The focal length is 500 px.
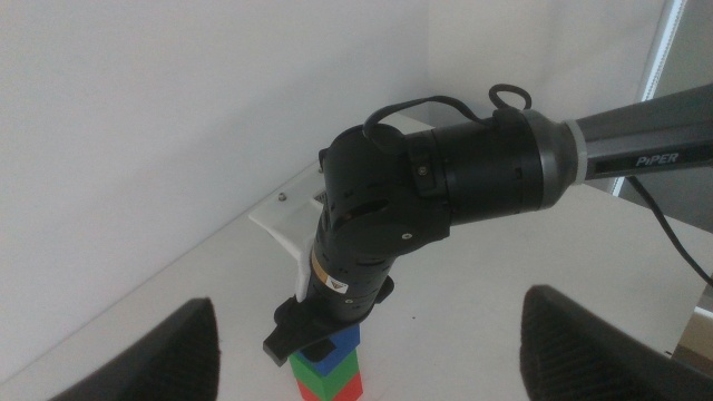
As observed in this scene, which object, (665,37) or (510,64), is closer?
(665,37)

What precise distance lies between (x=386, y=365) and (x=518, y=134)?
0.424 metres

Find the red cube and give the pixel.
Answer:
(348, 389)

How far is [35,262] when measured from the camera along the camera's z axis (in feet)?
1.999

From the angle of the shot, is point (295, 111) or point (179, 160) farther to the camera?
point (295, 111)

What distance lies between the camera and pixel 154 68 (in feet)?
2.066

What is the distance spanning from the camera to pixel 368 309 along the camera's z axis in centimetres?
38.8

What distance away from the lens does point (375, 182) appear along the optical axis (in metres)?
0.270

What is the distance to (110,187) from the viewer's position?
0.648m

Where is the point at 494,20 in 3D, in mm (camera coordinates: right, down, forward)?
(243, -335, 929)

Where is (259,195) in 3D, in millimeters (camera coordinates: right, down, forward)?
(-173, -13, 848)

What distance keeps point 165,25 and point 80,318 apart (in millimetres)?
402

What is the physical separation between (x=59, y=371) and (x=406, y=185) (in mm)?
623

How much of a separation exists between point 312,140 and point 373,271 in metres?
0.598

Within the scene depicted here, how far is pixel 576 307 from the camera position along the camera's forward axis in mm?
102

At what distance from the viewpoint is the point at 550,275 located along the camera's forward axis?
677mm

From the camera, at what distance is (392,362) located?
0.614 metres

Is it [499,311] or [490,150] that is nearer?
[490,150]
